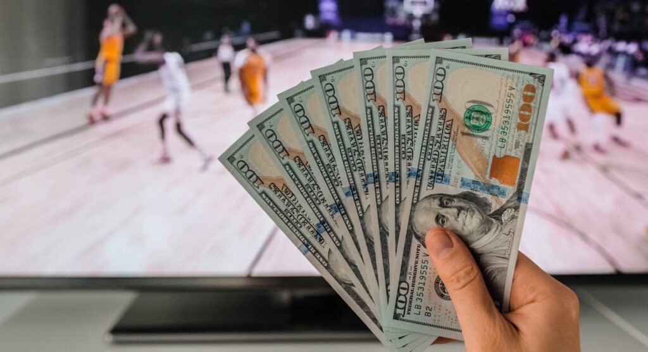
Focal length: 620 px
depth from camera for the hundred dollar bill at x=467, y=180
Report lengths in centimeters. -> 34.2 centimeters
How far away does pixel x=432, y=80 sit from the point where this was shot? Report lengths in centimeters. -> 33.9 centimeters
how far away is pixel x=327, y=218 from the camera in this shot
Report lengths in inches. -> 14.0 inches
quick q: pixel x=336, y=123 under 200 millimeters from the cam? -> No
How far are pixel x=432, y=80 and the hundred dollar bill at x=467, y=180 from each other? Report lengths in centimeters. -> 5.8 centimeters
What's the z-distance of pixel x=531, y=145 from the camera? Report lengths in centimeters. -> 34.2 centimeters
